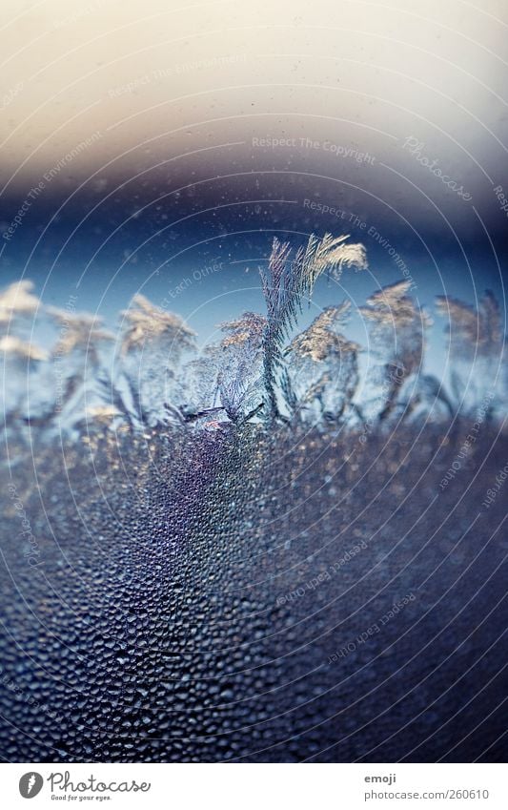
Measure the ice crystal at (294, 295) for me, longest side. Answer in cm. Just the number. 1.9
